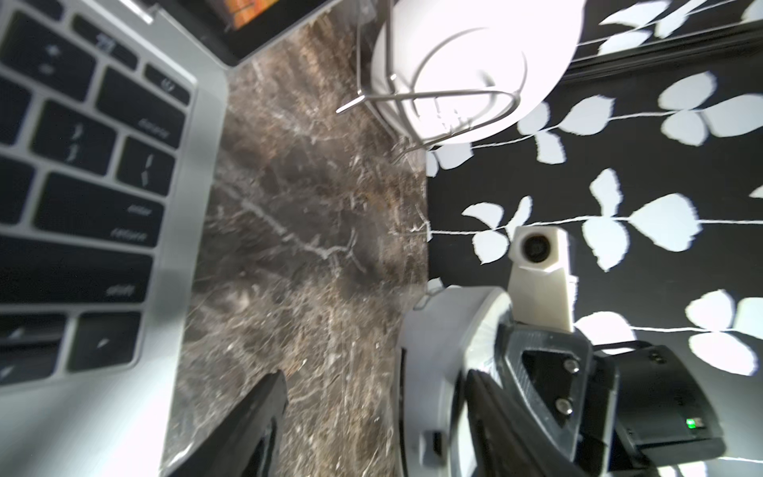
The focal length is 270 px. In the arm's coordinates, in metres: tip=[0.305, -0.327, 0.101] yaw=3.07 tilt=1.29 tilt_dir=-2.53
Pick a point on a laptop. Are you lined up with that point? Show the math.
Laptop: at (115, 86)
Where the gripper would land, going straight down: (203, 360)
Gap right in the picture ≈ -0.053 m
Gap up in the picture ≈ 0.093 m
Picture right, in the arm's axes = (cos(yaw), sin(yaw)) = (cos(3.07), sin(3.07)) = (-0.997, 0.072)
Picture up, in the arm's axes = (-sin(yaw), cos(yaw)) = (-0.072, -0.997)
Move = gap right * picture right + gap up * picture up = -0.053 * (-0.997, 0.072) + 0.093 * (-0.072, -0.997) = (0.046, -0.097) m
New position = tip + move = (0.305, -0.327) + (0.046, -0.097) = (0.351, -0.424) m
Distance to move = sqrt(0.046^2 + (-0.097)^2) = 0.107 m
Lined up (within 0.02 m)? 0.107 >= 0.02, so no
